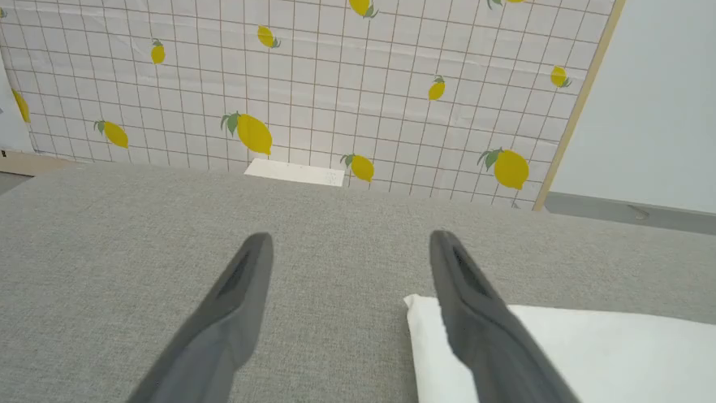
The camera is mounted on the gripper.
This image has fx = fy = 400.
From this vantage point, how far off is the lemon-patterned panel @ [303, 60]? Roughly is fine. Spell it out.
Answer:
eighty-two centimetres
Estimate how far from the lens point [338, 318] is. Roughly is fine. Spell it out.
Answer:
twenty-five centimetres
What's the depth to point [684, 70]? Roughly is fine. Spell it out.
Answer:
ninety-six centimetres
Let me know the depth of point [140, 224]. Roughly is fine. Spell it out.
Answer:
thirty-two centimetres
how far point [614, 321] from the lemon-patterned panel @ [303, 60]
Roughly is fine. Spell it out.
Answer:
seventy-two centimetres
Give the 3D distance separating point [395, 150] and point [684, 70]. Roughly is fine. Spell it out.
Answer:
seventy centimetres
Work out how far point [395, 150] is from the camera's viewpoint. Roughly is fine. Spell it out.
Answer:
ninety-one centimetres
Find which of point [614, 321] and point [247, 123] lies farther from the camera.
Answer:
point [247, 123]
